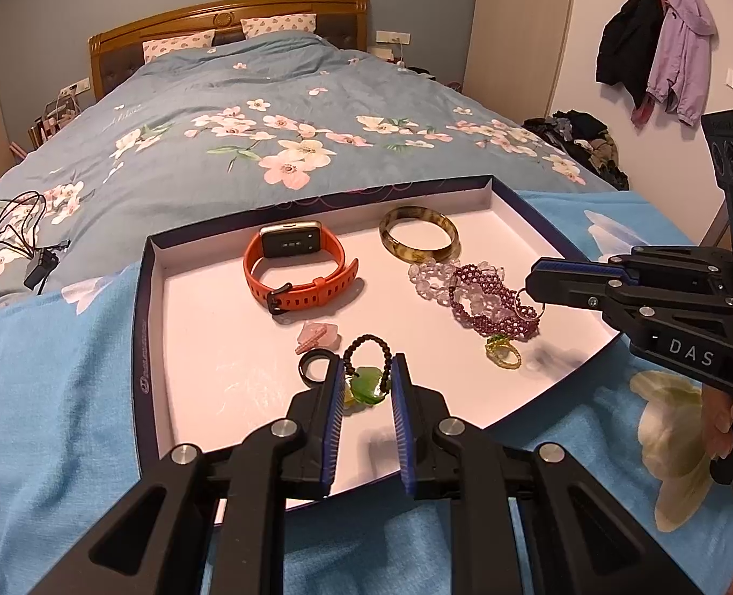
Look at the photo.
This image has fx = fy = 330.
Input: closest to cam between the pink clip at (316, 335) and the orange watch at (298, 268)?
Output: The pink clip is nearer.
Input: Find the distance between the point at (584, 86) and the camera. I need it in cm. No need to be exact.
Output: 122 cm, roughly.
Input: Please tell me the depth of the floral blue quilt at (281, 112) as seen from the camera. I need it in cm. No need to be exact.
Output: Looks like 67 cm.
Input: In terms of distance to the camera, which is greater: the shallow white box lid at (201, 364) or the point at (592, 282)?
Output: The shallow white box lid at (201, 364) lies farther out.
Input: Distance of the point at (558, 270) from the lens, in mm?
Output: Close to 146 mm.
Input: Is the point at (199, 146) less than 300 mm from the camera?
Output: No.
